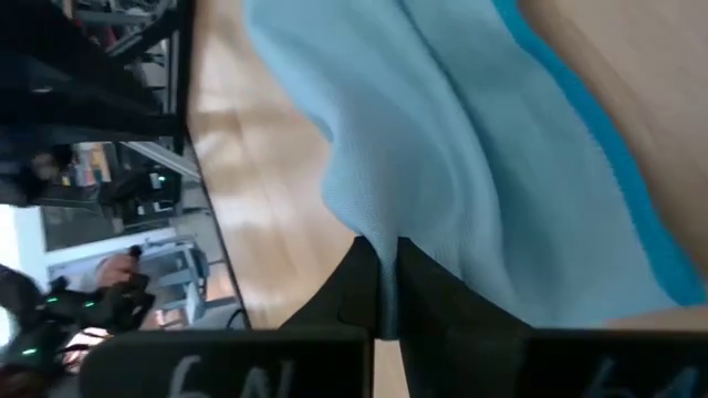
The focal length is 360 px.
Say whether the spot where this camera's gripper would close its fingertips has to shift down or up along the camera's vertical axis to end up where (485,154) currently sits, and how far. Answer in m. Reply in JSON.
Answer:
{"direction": "up", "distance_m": 0.034}

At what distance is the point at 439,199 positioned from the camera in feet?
0.37

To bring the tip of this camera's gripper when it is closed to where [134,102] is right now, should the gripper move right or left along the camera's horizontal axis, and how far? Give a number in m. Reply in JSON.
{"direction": "left", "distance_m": 0.130}

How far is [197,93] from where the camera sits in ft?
1.75

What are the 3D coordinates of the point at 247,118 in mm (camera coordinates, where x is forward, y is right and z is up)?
(370, -107, 83)

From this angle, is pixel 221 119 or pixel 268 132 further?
pixel 221 119

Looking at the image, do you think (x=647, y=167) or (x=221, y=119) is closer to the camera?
(x=647, y=167)

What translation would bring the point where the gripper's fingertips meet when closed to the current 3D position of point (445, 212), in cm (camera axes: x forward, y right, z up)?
(0.2, 1.8, 1.4)

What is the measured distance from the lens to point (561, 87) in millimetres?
110

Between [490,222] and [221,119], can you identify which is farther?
[221,119]

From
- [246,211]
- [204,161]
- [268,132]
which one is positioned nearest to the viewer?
[268,132]

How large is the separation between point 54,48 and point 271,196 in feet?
0.65

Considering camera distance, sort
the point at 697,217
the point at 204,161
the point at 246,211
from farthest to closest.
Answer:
1. the point at 204,161
2. the point at 246,211
3. the point at 697,217

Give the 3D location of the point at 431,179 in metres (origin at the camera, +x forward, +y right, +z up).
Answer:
(0.113, 0.025, 0.006)

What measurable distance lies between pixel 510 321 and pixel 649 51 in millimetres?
87

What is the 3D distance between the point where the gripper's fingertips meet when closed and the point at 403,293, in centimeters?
2.4

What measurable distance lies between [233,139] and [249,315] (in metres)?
0.24

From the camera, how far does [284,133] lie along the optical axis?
0.30m

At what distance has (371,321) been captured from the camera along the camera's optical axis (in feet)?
0.20

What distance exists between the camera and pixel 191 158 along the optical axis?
0.65m

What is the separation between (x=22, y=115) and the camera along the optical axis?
0.643ft

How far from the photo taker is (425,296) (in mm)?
71

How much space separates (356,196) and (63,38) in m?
0.20

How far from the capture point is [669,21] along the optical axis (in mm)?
91

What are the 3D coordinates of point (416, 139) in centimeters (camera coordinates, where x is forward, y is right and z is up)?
(11.7, 2.1, 1.9)

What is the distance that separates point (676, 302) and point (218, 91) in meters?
0.45

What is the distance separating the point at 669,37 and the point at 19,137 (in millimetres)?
284
